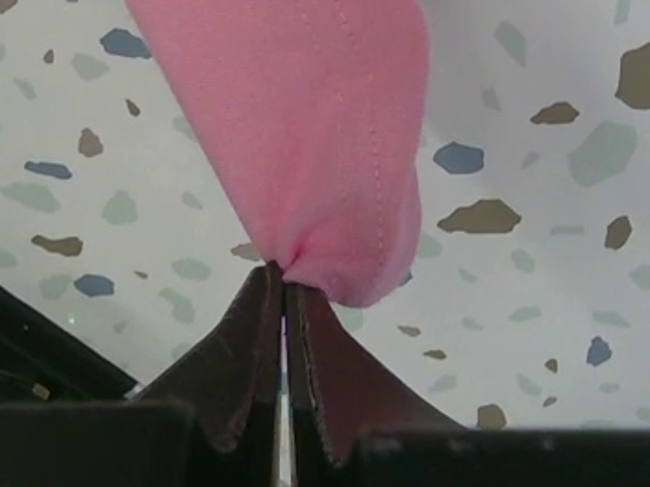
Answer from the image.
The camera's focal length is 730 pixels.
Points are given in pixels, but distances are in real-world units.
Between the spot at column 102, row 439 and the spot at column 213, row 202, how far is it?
My estimate is 22.0 cm.
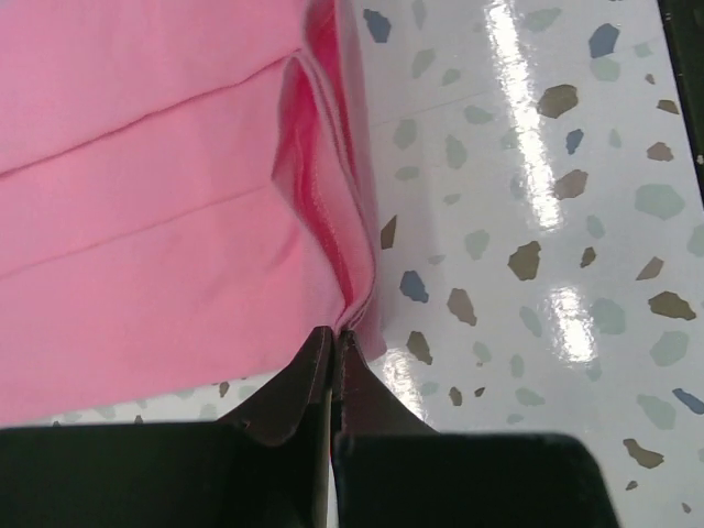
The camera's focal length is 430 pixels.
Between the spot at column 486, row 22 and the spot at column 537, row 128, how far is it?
My estimate is 5.7 cm.
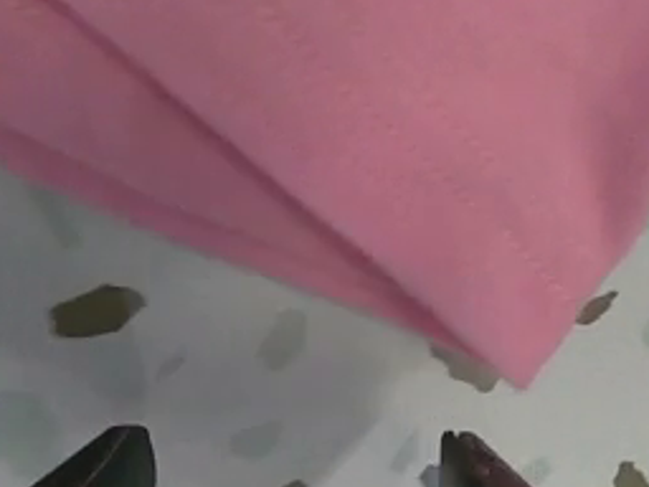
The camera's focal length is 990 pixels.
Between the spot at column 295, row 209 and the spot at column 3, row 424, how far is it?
My estimate is 5.7 cm.
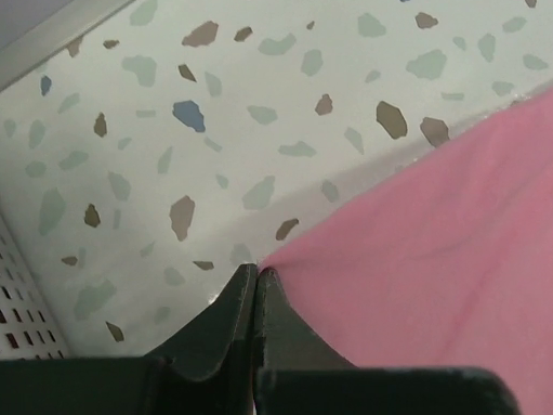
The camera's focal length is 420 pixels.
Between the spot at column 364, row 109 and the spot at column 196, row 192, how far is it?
My estimate is 9.5 cm.
